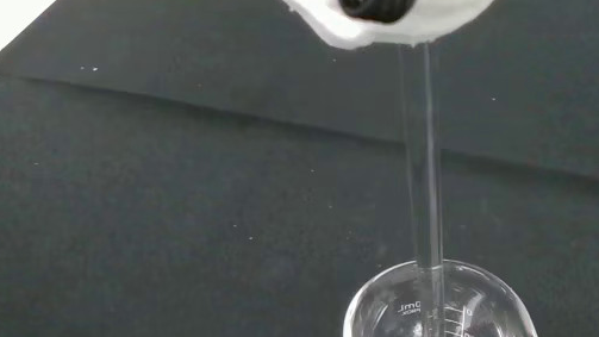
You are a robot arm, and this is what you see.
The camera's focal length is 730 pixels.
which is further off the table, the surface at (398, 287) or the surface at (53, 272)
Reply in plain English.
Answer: The surface at (398, 287) is higher.
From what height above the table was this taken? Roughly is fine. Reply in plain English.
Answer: It's 321 mm up.
